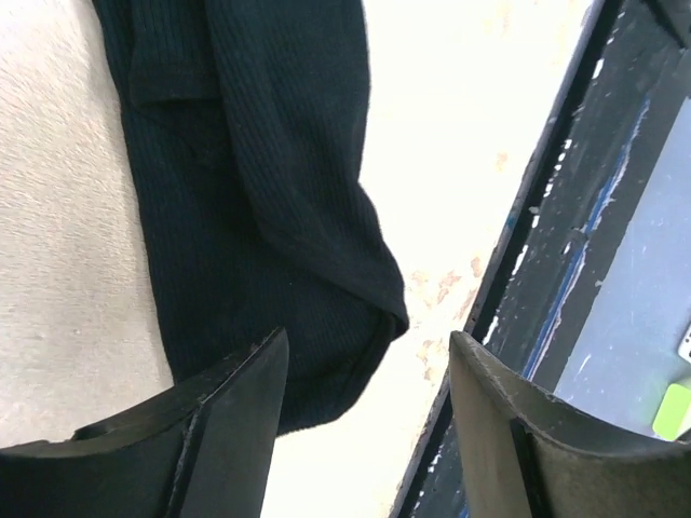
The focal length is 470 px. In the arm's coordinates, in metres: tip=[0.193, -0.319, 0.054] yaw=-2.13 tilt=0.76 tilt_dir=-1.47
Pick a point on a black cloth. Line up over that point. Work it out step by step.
Black cloth: at (240, 72)
Spot straight below the gripper: (320, 301)
Error right in the picture: about -0.024 m
Error up in the picture: about 0.078 m
Picture right, in the arm's axes = (cos(yaw), sin(yaw)) = (cos(-2.13), sin(-2.13)) = (-0.531, -0.848)
Picture up, in the arm's axes = (-sin(yaw), cos(yaw)) = (0.848, -0.531)
Move = error right * picture right + error up * picture up = -0.024 * (-0.531, -0.848) + 0.078 * (0.848, -0.531) = (0.079, -0.021) m
Goal = tip + move = (0.193, -0.319) + (0.079, -0.021) = (0.272, -0.340) m
Length of the move = sqrt(0.079^2 + (-0.021)^2) = 0.082 m
Lined up before the move (within 0.02 m)? 0.082 >= 0.02, so no
